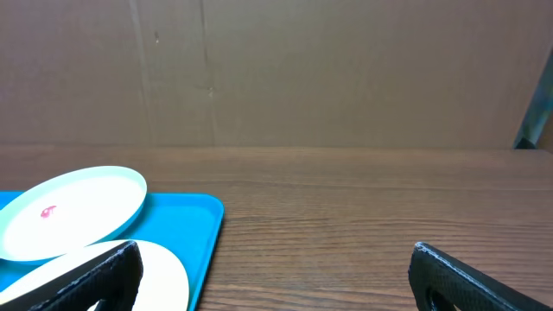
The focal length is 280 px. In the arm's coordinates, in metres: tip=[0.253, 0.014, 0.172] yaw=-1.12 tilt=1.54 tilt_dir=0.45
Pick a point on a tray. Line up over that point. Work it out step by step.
Tray: pixel (177, 223)
Going straight down, the gripper lands: below the picture
Offset right in the picture ≈ -0.139 m
Offset up in the picture ≈ 0.237 m
Picture right, in the arm's axes = (cos(yaw), sin(yaw)) = (cos(-1.12), sin(-1.12)) = (0.436, -0.900)
Picture up, in the arm's axes = (-sin(yaw), cos(yaw)) = (0.900, 0.436)
Move = offset right × picture right + offset up × picture up = -0.139 × (0.436, -0.900) + 0.237 × (0.900, 0.436) = (0.153, 0.228) m
New position = tip + move = (0.253, 0.014) + (0.153, 0.228) = (0.406, 0.242) m
Distance to move = √(0.153² + 0.228²) = 0.275 m
Lined up before moving (within 0.02 m)? 0.275 ≥ 0.02, so no
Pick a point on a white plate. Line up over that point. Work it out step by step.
White plate: pixel (78, 210)
Going straight down, the gripper lands: below the picture
Offset right in the picture ≈ -0.291 m
Offset up in the picture ≈ 0.255 m
Picture right, in the arm's axes = (cos(yaw), sin(yaw)) = (cos(-1.12), sin(-1.12)) = (0.436, -0.900)
Picture up, in the arm's axes = (-sin(yaw), cos(yaw)) = (0.900, 0.436)
Move = offset right × picture right + offset up × picture up = -0.291 × (0.436, -0.900) + 0.255 × (0.900, 0.436) = (0.103, 0.373) m
New position = tip + move = (0.253, 0.014) + (0.103, 0.373) = (0.356, 0.387) m
Distance to move = √(0.103² + 0.373²) = 0.387 m
Lined up before moving (within 0.02 m)? 0.387 ≥ 0.02, so no
